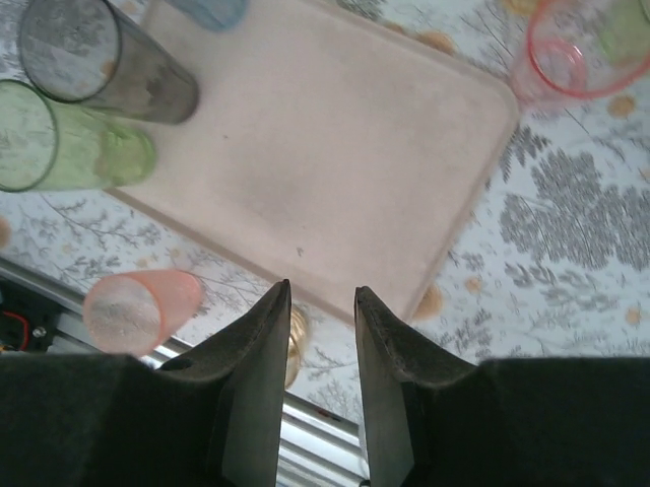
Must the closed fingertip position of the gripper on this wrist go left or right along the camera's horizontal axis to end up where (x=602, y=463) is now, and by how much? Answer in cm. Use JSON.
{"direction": "right", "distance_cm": 2.3}

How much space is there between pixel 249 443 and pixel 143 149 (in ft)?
1.319

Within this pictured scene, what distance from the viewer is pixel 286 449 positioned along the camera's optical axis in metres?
0.437

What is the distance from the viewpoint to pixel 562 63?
0.357 metres

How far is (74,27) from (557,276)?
449 millimetres

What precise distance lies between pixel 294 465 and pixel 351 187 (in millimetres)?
309

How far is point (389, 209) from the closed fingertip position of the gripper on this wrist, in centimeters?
25.5

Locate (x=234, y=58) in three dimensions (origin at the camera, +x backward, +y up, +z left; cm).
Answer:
(-40.4, 18.7, 9.4)

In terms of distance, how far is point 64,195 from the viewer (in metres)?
0.453

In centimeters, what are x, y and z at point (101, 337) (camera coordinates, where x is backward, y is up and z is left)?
(-35.1, -8.5, 20.0)

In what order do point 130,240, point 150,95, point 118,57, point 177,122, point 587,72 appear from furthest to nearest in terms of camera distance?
point 130,240 > point 177,122 > point 587,72 > point 150,95 > point 118,57

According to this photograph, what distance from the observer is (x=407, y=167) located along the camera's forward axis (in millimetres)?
385

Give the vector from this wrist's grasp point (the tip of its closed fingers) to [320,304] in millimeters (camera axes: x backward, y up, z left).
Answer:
(-262, -46, 5)

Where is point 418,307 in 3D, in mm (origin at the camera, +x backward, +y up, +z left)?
(-396, -66, -91)

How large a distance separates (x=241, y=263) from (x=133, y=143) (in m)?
0.159

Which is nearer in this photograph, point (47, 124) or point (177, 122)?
point (47, 124)

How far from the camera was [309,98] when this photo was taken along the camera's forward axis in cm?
39.5

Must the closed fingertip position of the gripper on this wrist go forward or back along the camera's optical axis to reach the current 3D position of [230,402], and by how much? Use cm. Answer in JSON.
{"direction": "back", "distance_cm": 9.2}

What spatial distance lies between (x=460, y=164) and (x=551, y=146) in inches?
3.28

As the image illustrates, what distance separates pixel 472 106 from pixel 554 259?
0.163m

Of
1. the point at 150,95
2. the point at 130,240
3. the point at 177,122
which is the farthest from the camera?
the point at 130,240

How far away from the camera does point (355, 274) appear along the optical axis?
40.2cm

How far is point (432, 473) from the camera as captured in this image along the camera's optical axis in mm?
54

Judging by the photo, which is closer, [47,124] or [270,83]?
[47,124]

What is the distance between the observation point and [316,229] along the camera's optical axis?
40.5 centimetres

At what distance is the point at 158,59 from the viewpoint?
0.327m

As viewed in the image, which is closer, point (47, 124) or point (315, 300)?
point (47, 124)
